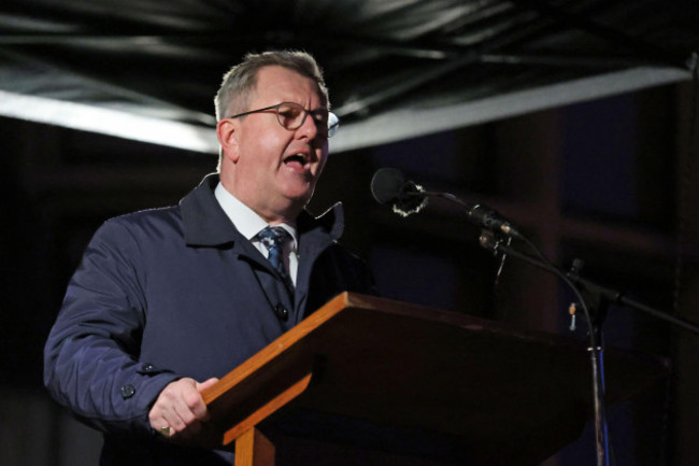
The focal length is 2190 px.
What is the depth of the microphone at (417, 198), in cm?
512.5
